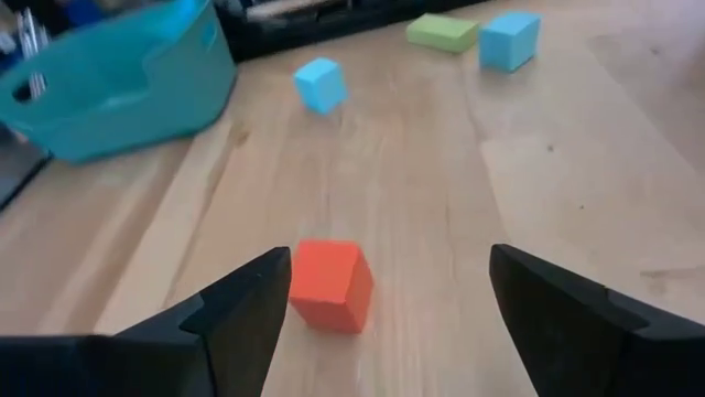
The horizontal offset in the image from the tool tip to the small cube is 2.1 centimetres to the left.
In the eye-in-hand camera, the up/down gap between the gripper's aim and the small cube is 3.0 centimetres down.
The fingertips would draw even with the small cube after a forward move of 3.2 centimetres.
